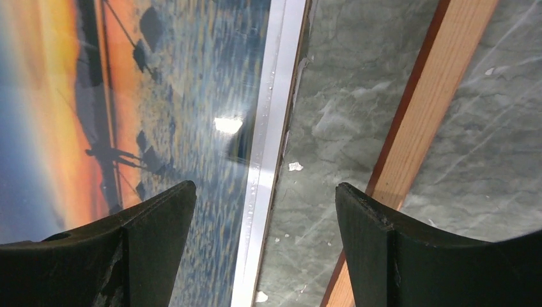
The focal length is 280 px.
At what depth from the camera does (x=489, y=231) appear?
0.154 m

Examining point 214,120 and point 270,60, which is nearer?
point 270,60

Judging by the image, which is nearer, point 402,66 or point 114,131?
point 402,66

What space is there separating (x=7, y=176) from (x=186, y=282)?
18.3cm

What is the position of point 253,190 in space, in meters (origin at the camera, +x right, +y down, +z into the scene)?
(-0.015, 0.025, 0.179)

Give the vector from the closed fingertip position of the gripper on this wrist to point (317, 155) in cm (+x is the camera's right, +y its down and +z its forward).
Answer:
(3.0, -1.7, 1.2)

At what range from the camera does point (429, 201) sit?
0.510ft

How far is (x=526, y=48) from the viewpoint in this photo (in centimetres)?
11.7

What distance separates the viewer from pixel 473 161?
14.1cm

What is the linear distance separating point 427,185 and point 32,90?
0.871ft

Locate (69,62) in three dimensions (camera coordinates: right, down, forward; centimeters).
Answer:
(-13.1, -5.7, 17.5)

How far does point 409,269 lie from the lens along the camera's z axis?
6.7 cm

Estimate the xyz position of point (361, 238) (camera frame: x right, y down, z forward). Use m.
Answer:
(0.032, 0.032, 0.103)

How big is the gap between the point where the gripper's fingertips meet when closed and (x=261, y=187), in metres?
0.027

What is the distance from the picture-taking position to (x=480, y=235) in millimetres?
156

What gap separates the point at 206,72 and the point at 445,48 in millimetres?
115

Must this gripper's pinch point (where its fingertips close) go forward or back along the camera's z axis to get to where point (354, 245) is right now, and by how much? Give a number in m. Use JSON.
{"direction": "back", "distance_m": 0.037}

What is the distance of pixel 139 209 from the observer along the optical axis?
0.328 ft

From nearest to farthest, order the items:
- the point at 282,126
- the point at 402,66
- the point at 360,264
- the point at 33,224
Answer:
the point at 360,264, the point at 402,66, the point at 282,126, the point at 33,224

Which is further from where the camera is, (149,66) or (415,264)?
(149,66)

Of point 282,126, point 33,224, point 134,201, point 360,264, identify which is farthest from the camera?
point 33,224

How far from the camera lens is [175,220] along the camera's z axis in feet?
0.389

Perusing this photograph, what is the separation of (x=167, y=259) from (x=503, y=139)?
0.163 m

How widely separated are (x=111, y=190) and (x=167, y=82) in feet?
0.351

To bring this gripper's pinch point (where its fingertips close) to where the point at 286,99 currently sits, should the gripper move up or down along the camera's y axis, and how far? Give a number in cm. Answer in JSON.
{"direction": "up", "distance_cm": 4.7}

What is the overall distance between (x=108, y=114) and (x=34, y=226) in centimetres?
17.4

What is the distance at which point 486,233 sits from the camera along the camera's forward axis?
0.154 metres
